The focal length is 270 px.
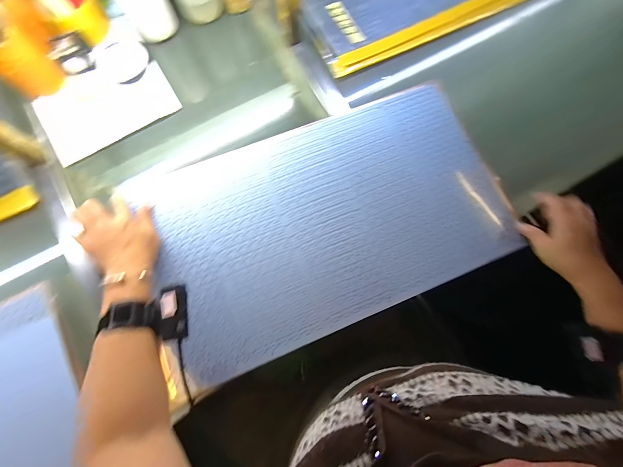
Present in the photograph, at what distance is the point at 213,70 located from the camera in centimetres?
64.2

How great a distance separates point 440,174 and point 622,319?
307mm

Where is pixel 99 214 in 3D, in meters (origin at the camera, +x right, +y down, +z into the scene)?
(-0.312, -0.027, 0.402)

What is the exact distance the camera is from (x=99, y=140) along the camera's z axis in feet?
1.603

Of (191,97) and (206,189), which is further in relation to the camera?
(191,97)

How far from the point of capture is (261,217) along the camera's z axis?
0.461 metres

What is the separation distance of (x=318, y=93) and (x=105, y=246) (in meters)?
0.433

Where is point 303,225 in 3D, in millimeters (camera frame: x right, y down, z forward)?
(-13, -14, 460)

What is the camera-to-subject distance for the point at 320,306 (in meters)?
0.432

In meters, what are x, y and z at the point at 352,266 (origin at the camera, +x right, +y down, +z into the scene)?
(0.067, 0.054, 0.446)

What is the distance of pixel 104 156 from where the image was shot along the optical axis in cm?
48.4

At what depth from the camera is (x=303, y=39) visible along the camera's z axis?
1.722 feet

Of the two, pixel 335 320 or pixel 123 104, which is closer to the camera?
pixel 335 320

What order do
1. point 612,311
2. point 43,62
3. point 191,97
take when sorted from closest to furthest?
point 612,311 → point 43,62 → point 191,97

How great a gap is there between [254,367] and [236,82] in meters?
0.655

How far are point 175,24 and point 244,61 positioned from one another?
162mm

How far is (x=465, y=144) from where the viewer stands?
1.633 ft

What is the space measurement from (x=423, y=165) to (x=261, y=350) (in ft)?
1.370

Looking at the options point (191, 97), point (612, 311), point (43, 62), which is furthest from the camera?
point (191, 97)

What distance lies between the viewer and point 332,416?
257 millimetres

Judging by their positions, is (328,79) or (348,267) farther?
(328,79)

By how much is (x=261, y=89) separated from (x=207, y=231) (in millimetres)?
467

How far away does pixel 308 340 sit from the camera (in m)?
0.421
